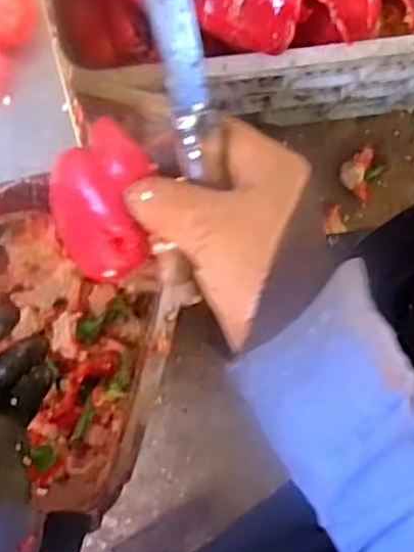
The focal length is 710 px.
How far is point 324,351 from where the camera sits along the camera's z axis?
1.080ft

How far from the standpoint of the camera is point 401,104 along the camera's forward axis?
856 millimetres

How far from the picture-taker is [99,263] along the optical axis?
1.304 ft

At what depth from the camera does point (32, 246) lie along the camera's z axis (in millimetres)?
609

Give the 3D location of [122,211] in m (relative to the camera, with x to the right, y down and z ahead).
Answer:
(-0.044, -0.035, 0.373)

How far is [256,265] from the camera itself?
330 millimetres

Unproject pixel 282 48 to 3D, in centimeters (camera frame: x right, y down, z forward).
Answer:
(6.2, -18.5, 55.5)

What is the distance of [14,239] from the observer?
23.94 inches

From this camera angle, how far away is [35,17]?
0.45 m

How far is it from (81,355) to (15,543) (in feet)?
0.68

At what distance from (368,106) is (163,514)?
1.775 feet

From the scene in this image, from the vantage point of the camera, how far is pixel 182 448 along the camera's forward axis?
0.85 metres

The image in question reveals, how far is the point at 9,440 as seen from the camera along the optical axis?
46.9 centimetres

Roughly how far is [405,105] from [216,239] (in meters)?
0.61

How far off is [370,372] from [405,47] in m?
0.36

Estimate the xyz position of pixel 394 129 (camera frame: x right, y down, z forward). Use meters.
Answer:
(0.238, -0.188, 0.869)
